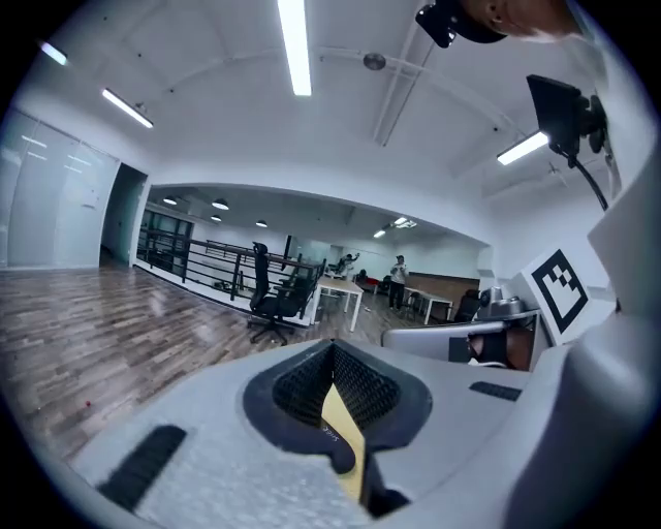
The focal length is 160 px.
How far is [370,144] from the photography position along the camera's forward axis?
2.413m

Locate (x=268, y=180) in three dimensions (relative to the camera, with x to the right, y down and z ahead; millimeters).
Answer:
(-1096, -1423, 2404)

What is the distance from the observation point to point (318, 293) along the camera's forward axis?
8.664 ft

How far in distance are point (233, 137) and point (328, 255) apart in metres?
4.367

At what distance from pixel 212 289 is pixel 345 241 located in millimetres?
4103

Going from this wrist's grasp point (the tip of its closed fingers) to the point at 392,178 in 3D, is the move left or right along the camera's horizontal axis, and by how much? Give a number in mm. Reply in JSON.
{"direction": "right", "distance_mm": 1082}

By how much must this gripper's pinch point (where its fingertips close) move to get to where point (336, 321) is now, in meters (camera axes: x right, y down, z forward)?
(0.082, 1.123, 2.874)

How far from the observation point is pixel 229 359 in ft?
4.024

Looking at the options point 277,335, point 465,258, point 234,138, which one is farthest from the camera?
point 465,258

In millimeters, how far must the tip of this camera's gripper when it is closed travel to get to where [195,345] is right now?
1958

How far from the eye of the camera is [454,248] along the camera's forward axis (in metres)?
3.936

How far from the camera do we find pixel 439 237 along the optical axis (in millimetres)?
4698

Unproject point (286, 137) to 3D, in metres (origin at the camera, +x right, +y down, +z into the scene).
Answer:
(-0.826, -2.295, 2.363)

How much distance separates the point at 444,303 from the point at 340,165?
4.535m

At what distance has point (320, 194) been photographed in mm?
2439

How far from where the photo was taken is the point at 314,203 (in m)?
5.151

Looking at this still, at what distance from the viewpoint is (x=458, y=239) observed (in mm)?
3845

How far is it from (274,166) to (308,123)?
107.4 cm

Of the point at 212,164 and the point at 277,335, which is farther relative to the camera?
the point at 212,164

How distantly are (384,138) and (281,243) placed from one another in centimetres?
428.5

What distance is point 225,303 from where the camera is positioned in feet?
7.716

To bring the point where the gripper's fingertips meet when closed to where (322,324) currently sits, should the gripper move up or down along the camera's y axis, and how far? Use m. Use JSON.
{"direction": "down", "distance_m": 1.071}

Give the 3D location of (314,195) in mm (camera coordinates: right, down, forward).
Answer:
(-289, -1132, 2511)

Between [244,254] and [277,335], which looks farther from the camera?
[244,254]

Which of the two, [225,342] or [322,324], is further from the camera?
[322,324]

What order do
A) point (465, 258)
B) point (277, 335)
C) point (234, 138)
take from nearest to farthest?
point (277, 335) → point (234, 138) → point (465, 258)

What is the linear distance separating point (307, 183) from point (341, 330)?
8.515 feet
